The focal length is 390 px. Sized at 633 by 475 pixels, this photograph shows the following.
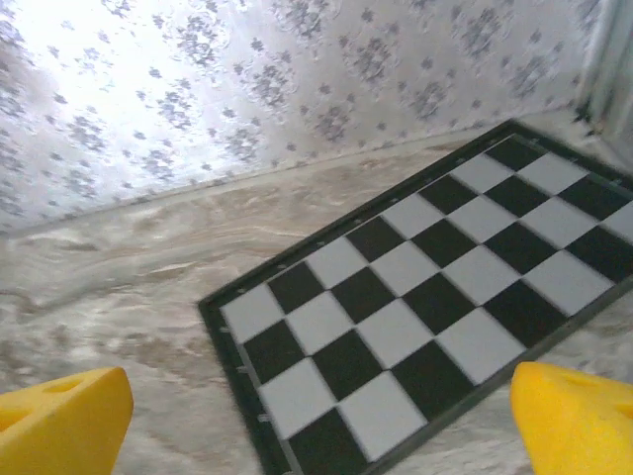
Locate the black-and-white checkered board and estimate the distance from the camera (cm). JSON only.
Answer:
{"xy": [425, 298], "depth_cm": 28.4}

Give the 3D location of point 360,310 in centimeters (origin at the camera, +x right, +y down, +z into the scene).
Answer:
(3.2, 5.4, 29.0)

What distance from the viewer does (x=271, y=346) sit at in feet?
0.942

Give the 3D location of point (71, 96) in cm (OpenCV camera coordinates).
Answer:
(-27.1, -15.6, 42.1)

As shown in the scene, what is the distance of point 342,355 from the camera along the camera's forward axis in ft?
0.887

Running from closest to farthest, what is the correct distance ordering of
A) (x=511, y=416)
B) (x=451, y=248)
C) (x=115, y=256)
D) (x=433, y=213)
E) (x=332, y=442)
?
(x=332, y=442) < (x=511, y=416) < (x=451, y=248) < (x=433, y=213) < (x=115, y=256)

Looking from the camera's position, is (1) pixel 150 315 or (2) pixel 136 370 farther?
(1) pixel 150 315

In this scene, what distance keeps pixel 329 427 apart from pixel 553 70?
441 millimetres

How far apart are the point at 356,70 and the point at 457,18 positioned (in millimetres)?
111

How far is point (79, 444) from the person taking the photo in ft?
0.247

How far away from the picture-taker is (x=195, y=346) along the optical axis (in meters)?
0.350

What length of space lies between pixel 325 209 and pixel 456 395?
24.0 centimetres

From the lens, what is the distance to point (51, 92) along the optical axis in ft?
1.365

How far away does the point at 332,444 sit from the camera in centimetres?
23.5

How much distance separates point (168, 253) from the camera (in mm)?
438

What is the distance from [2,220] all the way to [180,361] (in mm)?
402

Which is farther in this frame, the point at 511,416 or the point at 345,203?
the point at 345,203

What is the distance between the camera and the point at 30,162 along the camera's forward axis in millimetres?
476
